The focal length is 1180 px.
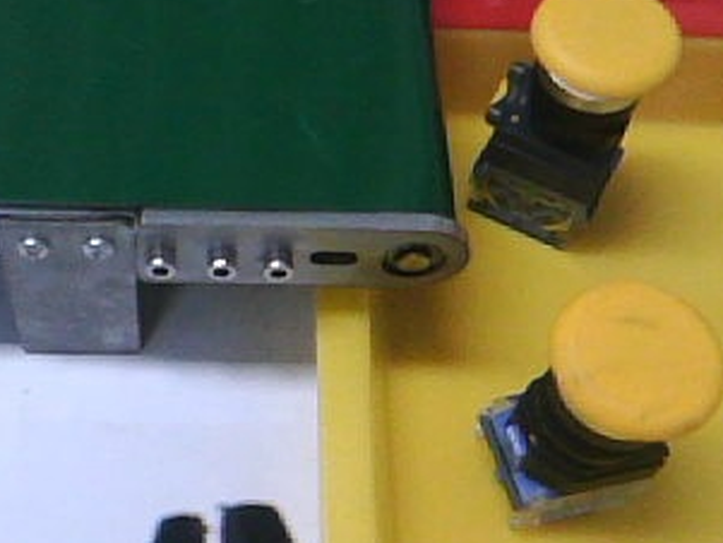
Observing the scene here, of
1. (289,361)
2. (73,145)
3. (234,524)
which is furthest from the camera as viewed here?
(289,361)

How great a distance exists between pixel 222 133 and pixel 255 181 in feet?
0.054

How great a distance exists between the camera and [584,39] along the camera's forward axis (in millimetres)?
311

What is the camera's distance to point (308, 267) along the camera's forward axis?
29.3 cm

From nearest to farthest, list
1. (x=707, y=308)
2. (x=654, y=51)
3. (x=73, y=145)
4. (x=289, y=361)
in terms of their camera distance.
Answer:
(x=73, y=145), (x=654, y=51), (x=289, y=361), (x=707, y=308)

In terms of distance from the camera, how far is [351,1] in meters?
0.319

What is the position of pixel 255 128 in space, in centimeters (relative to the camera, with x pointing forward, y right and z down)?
(29.4, -2.6, -3.6)

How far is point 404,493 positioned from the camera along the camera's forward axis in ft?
1.060

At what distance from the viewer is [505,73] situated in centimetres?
38.0

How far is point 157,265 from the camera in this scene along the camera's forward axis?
28.1 centimetres

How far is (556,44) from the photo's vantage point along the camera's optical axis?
1.017 feet

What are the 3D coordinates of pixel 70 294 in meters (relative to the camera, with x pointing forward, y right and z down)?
(0.300, -0.075, 0.006)

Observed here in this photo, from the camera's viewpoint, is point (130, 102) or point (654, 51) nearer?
point (130, 102)

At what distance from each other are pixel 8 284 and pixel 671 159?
21.6 cm

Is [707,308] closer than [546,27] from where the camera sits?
No

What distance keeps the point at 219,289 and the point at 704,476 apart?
14.4 cm

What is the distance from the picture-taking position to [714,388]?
0.878 feet

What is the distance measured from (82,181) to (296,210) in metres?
0.052

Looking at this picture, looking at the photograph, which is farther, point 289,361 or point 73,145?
point 289,361

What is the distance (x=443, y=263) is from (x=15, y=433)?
125 millimetres

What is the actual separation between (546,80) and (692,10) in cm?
9.1

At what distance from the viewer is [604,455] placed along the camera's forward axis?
0.283 m

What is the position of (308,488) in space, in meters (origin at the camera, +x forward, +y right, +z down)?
(0.320, -0.014, 0.059)
